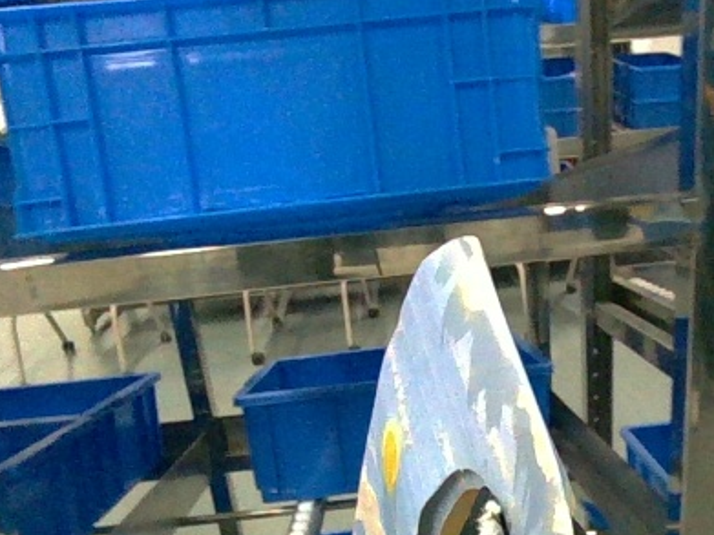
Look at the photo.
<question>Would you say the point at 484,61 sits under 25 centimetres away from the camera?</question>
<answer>No.</answer>
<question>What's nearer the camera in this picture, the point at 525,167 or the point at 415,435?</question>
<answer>Out of the point at 525,167 and the point at 415,435, closest to the camera is the point at 415,435.</answer>
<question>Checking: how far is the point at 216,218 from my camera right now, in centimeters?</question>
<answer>The point at 216,218 sits 55.9 centimetres from the camera.</answer>
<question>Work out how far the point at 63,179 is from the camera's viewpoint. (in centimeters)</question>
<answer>The z-distance from the camera to the point at 63,179 is 55.9 centimetres.</answer>
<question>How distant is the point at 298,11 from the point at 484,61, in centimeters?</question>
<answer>The real-world distance between the point at 484,61 and the point at 298,11 is approximately 13.6 centimetres.</answer>
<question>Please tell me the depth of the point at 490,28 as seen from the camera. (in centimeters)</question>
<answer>The camera is separated from the point at 490,28 by 54.6 centimetres.</answer>
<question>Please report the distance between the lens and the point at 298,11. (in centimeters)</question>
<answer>From the lens, the point at 298,11 is about 54.2 centimetres away.</answer>
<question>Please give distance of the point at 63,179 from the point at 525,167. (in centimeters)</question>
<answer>Going straight from the point at 63,179 to the point at 525,167 covers 33.5 centimetres.</answer>
